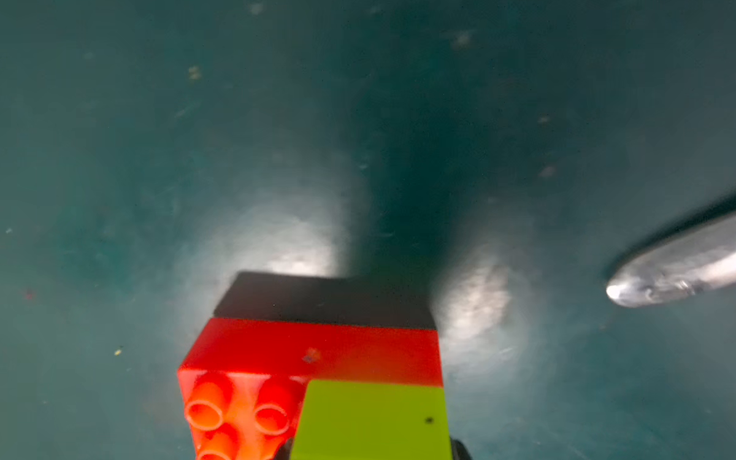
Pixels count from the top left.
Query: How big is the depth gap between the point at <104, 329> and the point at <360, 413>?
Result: ~2.9 centimeters
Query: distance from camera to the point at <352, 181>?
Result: ~9.4 centimeters
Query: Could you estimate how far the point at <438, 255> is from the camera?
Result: ~10.0 centimeters
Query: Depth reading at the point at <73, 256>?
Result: ~10.7 centimeters
